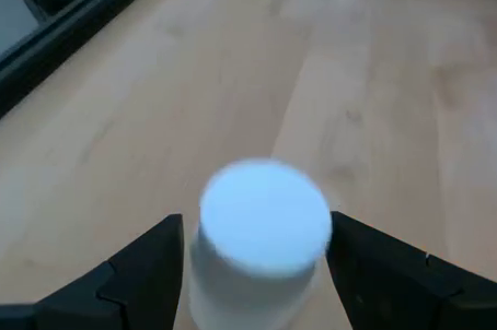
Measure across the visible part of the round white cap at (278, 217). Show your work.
Physical size ≈ 3.3 cm
Edge pixels: (200, 217), (330, 217)
Apparent size = 330 − 200 = 130 px
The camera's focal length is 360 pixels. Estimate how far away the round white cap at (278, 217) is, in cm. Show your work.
Distance from the camera = focal length × physical size / apparent size = 360 × 3.3 / 130 = 9.1 cm
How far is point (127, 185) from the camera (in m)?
0.18
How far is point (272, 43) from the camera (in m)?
0.28
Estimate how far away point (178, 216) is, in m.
0.11
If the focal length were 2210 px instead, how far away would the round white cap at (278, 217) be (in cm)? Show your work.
Distance from the camera = focal length × physical size / apparent size = 2210 × 3.3 / 130 = 56.1 cm
